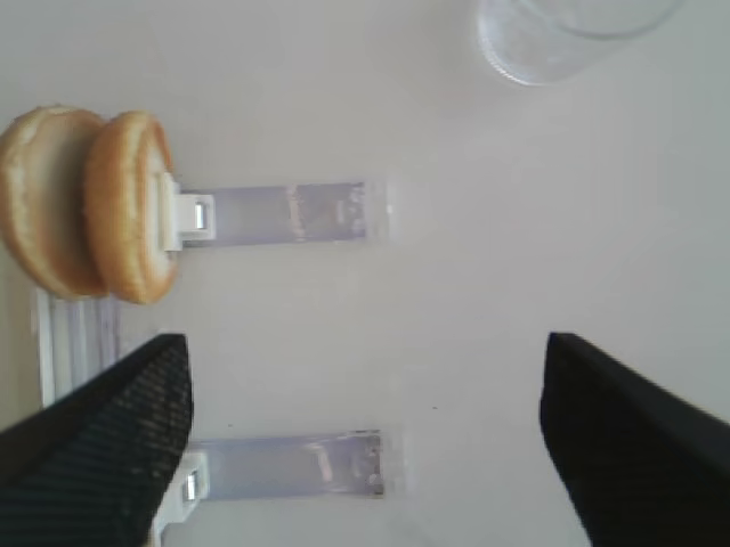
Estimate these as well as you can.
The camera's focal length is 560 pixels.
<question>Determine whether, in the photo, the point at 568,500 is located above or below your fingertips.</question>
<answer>below</answer>
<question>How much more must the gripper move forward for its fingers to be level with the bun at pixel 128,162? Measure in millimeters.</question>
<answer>127 millimeters</answer>
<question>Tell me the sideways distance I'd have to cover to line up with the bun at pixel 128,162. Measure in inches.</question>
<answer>left: 3.9 inches</answer>
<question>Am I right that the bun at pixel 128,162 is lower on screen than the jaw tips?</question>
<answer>no</answer>
